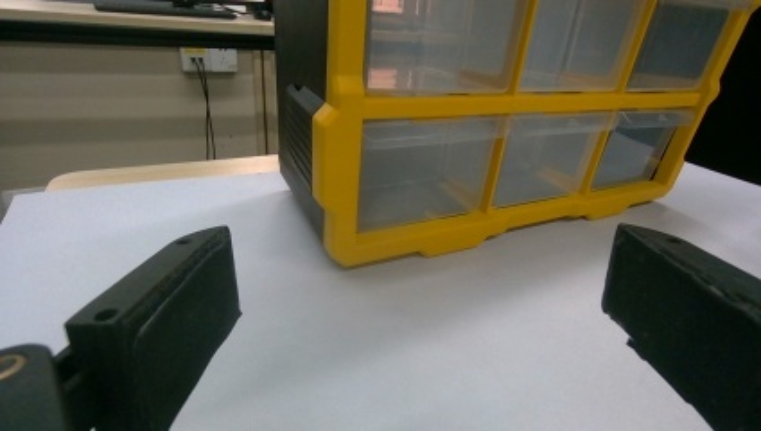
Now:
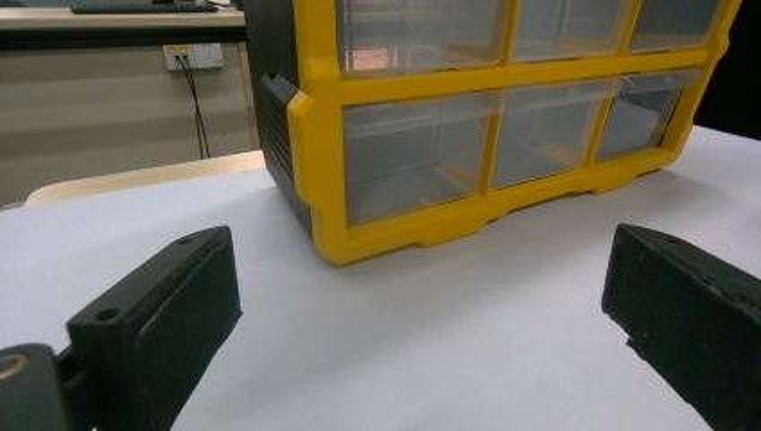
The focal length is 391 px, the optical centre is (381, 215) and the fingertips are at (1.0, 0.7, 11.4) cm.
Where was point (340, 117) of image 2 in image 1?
[360, 130]
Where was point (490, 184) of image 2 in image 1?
[491, 202]
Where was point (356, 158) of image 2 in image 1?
[370, 169]
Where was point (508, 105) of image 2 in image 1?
[513, 130]
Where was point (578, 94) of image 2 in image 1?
[578, 125]
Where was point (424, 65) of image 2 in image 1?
[437, 88]
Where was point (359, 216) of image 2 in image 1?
[368, 223]
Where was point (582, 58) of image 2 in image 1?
[583, 92]
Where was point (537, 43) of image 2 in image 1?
[543, 76]
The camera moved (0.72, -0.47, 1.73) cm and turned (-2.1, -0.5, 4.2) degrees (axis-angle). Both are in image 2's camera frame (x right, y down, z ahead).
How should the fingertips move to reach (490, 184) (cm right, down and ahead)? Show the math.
In image 1: (491, 202)
Lens distortion: small
Without the rotation = (491, 202) rotated by (2.1, 0.5, -4.2) degrees = (493, 179)
Disparity in y = 179 − 184 = -5 px, too small to triangulate
Depth ≈ 29.9 cm
Right of the camera = (x − centre x) × depth / focal length = (490 − 381) × 29.9 / 391 = 8.3 cm
Down from the camera = (y − centre y) × depth / focal length = (184 − 215) × 29.9 / 391 = -2.4 cm
From the fingertips = (right, down, depth) − fingertips = (8.3, -2.4, 29.9) − (1.0, 0.7, 11.4) = (7.3, -3.1, 18.5) cm
Would the fingertips close on that exact spot? no
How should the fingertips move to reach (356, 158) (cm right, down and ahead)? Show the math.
In image 1: (370, 169)
Lens distortion: small
Without the rotation = (370, 169) rotated by (2.1, 0.5, -4.2) degrees = (369, 155)
Disparity in x = 369 − 356 = 13 px
Pixels from centre = 369 − 381 = -12 px
Depth = (focal length × move right − pixels from centre × move ahead) / disparity = (391 × 0.72 − (-12) × 1.73) / 13 = (281.52 − (-20.76)) / 13 = 302.28 / 13 = 23.3 cm
Right of the camera = (x − centre x) × depth / focal length = (356 − 381) × 23.3 / 391 = -1.5 cm
Down from the camera = (y − centre y) × depth / focal length = (158 − 215) × 23.3 / 391 = -3.4 cm
From the fingertips = (right, down, depth) − fingertips = (-1.5, -3.4, 23.3) − (1.0, 0.7, 11.4) = (-2.5, -4.1, 11.9) cm
Would the fingertips close on that exact spot? no
